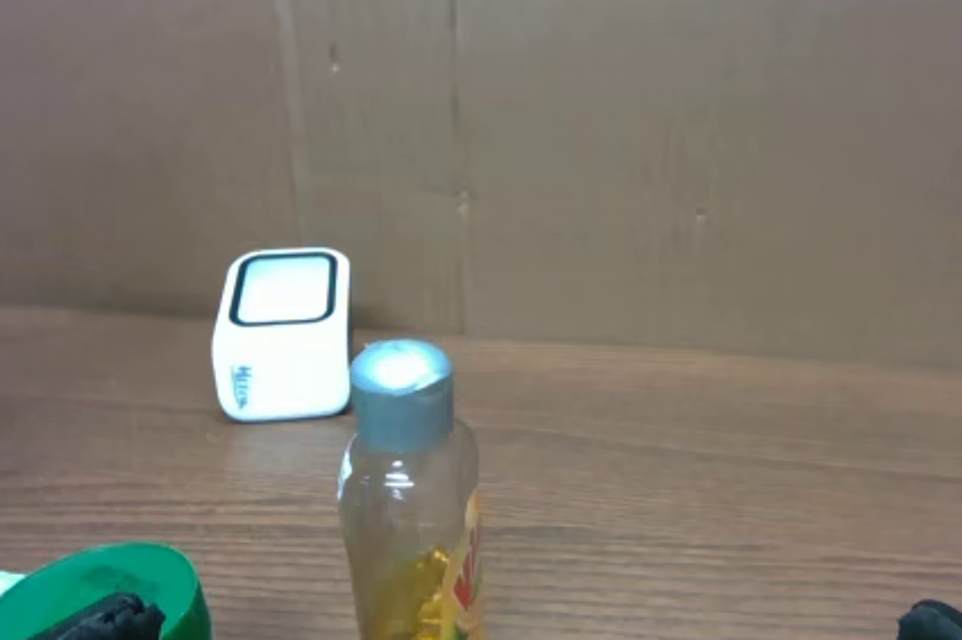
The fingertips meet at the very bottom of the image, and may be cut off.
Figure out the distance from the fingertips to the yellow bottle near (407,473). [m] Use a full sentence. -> The yellow bottle near (407,473) sits 0.137 m from the gripper's fingertips.
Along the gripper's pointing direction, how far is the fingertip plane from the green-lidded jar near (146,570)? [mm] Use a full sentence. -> In the pointing direction, the distance still to close between the jaws and the green-lidded jar near (146,570) is 128 mm.
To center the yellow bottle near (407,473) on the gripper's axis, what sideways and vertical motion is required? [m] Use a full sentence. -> To center the yellow bottle near (407,473) on the tool axis, the gripper moves 0.043 m to the left and 0.052 m down.
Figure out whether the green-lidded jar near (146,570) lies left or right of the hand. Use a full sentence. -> In the photo, the green-lidded jar near (146,570) is found to the left of the gripper.
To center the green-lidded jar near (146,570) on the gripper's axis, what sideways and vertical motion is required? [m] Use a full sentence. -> The alignment correction needed for the green-lidded jar near (146,570) in the gripper's frame is 0.139 m to the left and 0.098 m down.
